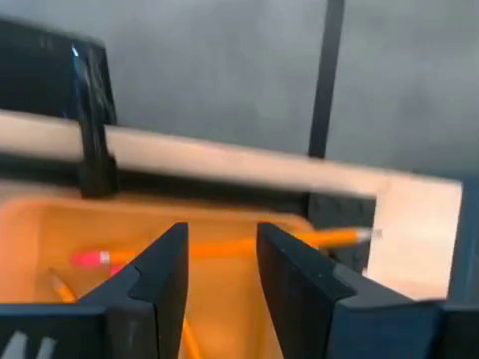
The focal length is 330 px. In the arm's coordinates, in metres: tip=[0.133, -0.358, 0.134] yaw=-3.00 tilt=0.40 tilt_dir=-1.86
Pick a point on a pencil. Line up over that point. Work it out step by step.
Pencil: pixel (337, 237)
Spot straight below the gripper: (179, 204)
Offset right in the picture ~ 0.120 m
Offset up in the picture ~ -0.025 m
Picture right, in the arm's axes = (cos(yaw), sin(yaw)) = (cos(-3.00), sin(-3.00)) = (-0.990, -0.141)
Picture up, in the arm's axes = (-sin(yaw), cos(yaw)) = (0.141, -0.990)
Move = offset right * picture right + offset up * picture up = 0.120 * (-0.990, -0.141) + (-0.025) * (0.141, -0.990) = (-0.122, 0.008) m
Target = tip + move = (0.133, -0.358) + (-0.122, 0.008) = (0.011, -0.350) m
Distance to move = sqrt((-0.122)**2 + 0.008**2) = 0.122 m
Lined up to begin with (within 0.02 m)? 0.122 >= 0.02, so no
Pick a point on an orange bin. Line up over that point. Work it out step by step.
Orange bin: pixel (45, 228)
Spot straight below the gripper: (179, 204)
Offset right in the picture ~ -0.096 m
Offset up in the picture ~ -0.017 m
Picture right, in the arm's axes = (cos(yaw), sin(yaw)) = (cos(-3.00), sin(-3.00)) = (-0.990, -0.141)
Picture up, in the arm's axes = (-sin(yaw), cos(yaw)) = (0.141, -0.990)
Move = offset right * picture right + offset up * picture up = -0.096 * (-0.990, -0.141) + (-0.017) * (0.141, -0.990) = (0.093, 0.030) m
Target = tip + move = (0.133, -0.358) + (0.093, 0.030) = (0.226, -0.328) m
Distance to move = sqrt(0.093**2 + 0.030**2) = 0.098 m
Lined up to begin with (within 0.02 m)? 0.098 >= 0.02, so no
